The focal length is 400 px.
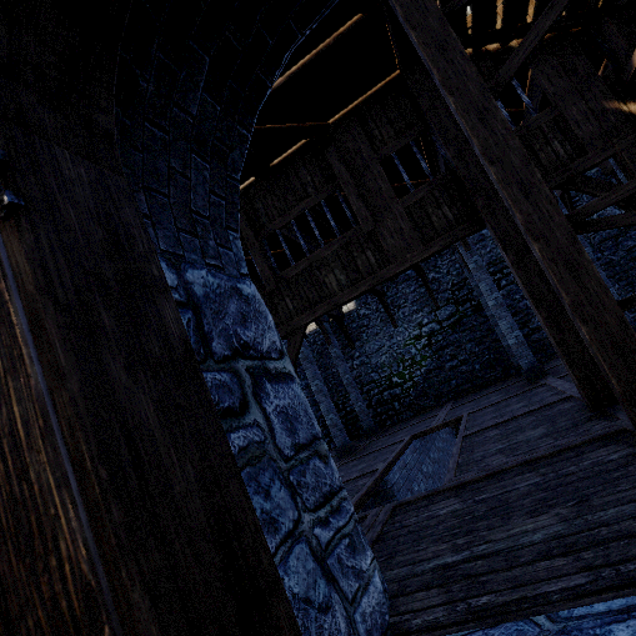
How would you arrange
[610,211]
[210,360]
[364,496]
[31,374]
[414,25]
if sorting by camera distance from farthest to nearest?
[610,211], [364,496], [414,25], [210,360], [31,374]

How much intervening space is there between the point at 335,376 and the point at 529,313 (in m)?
8.82

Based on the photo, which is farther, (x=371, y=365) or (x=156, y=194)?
(x=371, y=365)

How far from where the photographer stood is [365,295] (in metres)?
19.0

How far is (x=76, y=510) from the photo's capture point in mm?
497

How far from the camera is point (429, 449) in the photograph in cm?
1148

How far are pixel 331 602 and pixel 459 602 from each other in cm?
108

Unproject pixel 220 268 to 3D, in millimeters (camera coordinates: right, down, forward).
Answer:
(-571, -287, 2384)

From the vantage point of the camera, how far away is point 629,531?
2.29 meters

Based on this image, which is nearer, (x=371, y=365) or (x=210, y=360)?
(x=210, y=360)

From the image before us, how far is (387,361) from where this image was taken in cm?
1834

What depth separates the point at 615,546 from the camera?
2210mm

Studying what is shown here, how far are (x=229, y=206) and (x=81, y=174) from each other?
1739 mm

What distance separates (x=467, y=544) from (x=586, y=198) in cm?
1707

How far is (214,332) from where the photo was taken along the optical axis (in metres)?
2.00

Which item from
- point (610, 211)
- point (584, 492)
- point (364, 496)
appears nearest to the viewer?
point (584, 492)

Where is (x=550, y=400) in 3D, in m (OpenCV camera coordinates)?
(4.21, 1.51, 7.11)

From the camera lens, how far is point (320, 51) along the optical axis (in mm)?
5735

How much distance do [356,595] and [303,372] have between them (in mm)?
17482

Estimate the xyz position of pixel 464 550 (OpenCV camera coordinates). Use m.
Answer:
(1.13, 1.79, 2.95)

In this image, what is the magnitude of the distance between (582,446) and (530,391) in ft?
19.0

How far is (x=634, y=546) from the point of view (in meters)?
2.14

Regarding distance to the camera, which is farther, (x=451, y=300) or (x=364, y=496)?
(x=451, y=300)
